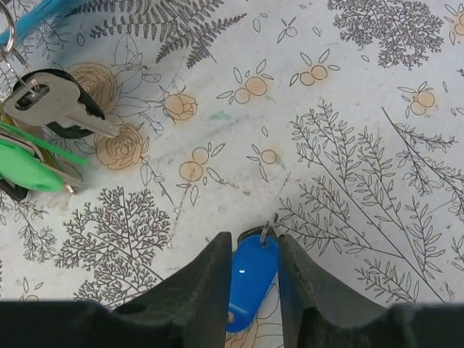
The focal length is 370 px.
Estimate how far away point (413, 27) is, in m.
0.213
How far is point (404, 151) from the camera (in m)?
0.194
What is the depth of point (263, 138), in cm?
19.8
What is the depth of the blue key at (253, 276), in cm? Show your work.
Actual size ≈ 4.7 cm
Opposite edges: (250, 325), (257, 227)
Apparent size = √((257 − 250)² + (325 − 227)²) = 98 px
Distance = focal length × actual size ÷ apparent size = 370 × 4.7 ÷ 98 = 17.7 cm
